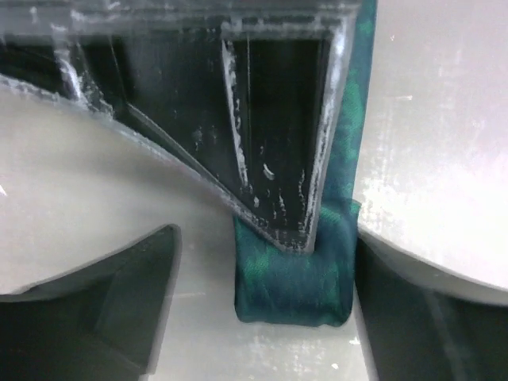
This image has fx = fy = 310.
Straight-line distance, gripper fingertips to the teal cloth at 282,287 (millimeters)? Leave out the unit. Answer: 39
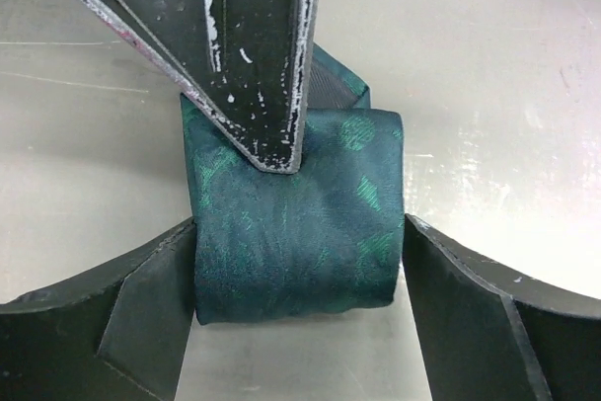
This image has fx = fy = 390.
Straight-line distance, gripper fingertips to the dark teal fabric necktie at 306,242 (millimeters)? Leave out the unit. Answer: 31
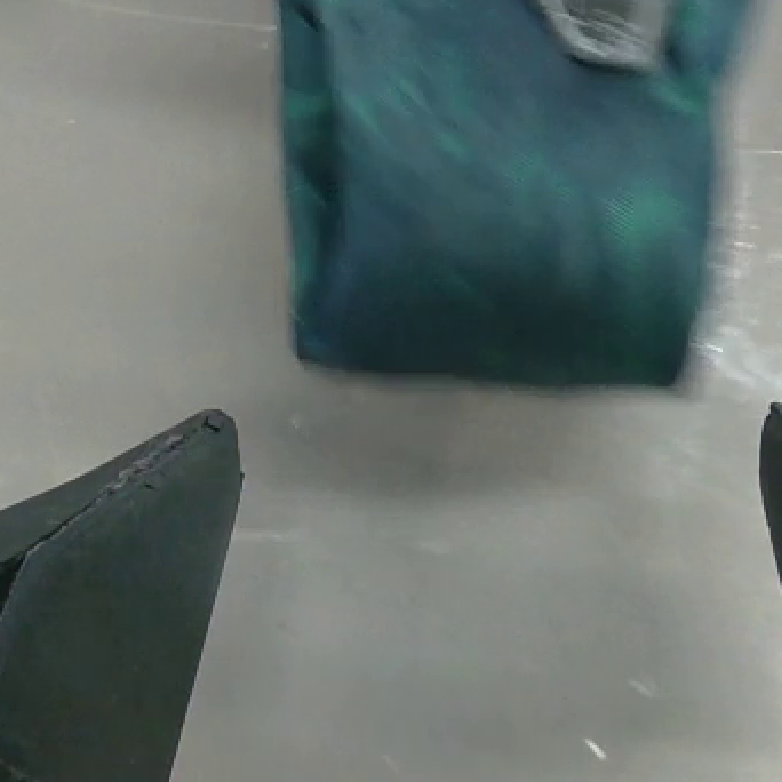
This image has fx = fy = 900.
Straight-line distance, gripper fingertips to the teal cloth at 501,200 (millimeters)? Leave out the unit. Answer: 46
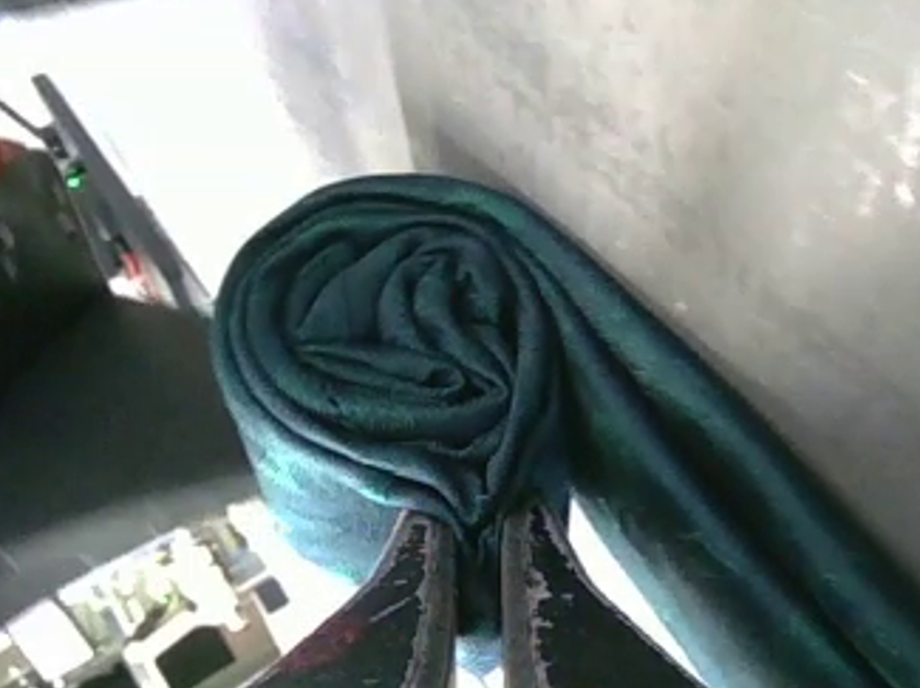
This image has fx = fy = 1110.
Straight-line distance, gripper fingertips to the teal cloth at 426,352 (millimeters)? Leave out the unit. Answer: 24
